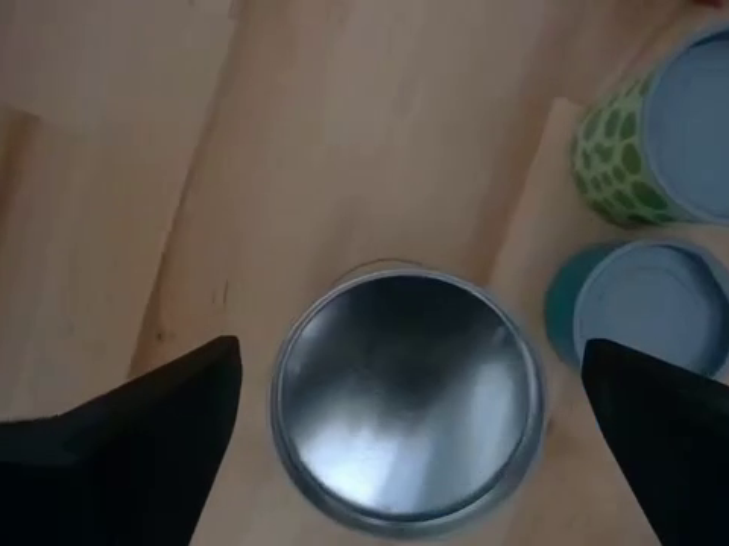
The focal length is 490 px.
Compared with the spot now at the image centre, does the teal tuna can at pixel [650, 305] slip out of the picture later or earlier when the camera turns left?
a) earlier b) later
a
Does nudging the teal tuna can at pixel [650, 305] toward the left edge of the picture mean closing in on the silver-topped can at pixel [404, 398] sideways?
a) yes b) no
a
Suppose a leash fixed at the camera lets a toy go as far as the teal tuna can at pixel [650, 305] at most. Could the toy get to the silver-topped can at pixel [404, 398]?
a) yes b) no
a
